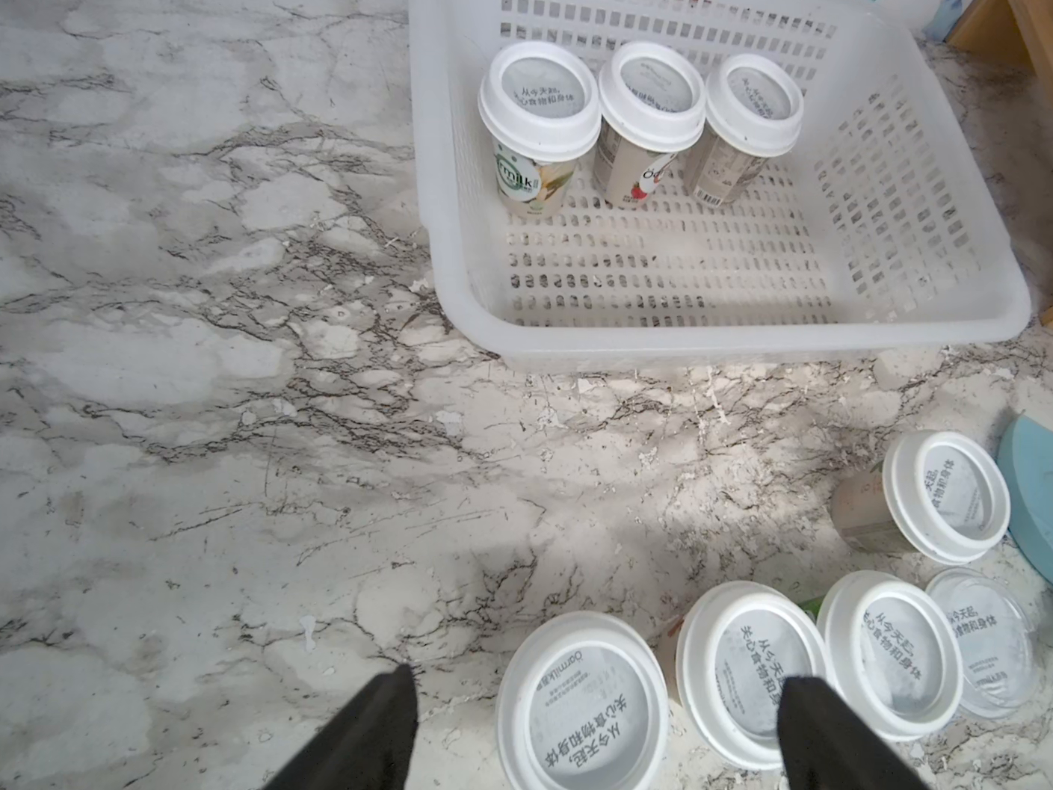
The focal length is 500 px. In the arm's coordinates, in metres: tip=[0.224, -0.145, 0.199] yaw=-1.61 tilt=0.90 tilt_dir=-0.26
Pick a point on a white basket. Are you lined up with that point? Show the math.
White basket: at (855, 253)
Going straight down, the gripper lands at: (521, 670)
Gap right in the image ≈ 0.241 m
Gap up in the image ≈ 0.260 m
Image right, in the arm's axes = (cos(yaw), sin(yaw)) = (cos(-1.61), sin(-1.61)) = (-0.039, -0.999)
Image up, in the arm's axes = (-sin(yaw), cos(yaw)) = (0.999, -0.039)
Move = gap right × image right + gap up × image up = 0.241 × (-0.039, -0.999) + 0.260 × (0.999, -0.039) = (0.250, -0.251) m
Target = tip + move = (0.224, -0.145) + (0.250, -0.251) = (0.474, -0.396) m
Length of the move = √(0.250² + (-0.251)²) = 0.354 m
Lined up (within 0.02 m)? 0.354 ≥ 0.02, so no
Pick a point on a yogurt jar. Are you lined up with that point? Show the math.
Yogurt jar: at (541, 113)
Going straight down, the gripper lands at: (521, 670)
Gap right in the image ≈ -0.004 m
Gap up in the image ≈ 0.270 m
Image right, in the arm's axes = (cos(yaw), sin(yaw)) = (cos(-1.61), sin(-1.61)) = (-0.039, -0.999)
Image up, in the arm's axes = (-sin(yaw), cos(yaw)) = (0.999, -0.039)
Move = gap right × image right + gap up × image up = -0.004 × (-0.039, -0.999) + 0.270 × (0.999, -0.039) = (0.270, -0.007) m
Target = tip + move = (0.224, -0.145) + (0.270, -0.007) = (0.494, -0.152) m
Length of the move = √(0.270² + (-0.007)²) = 0.270 m
Lined up (within 0.02 m)? 0.270 ≥ 0.02, so no
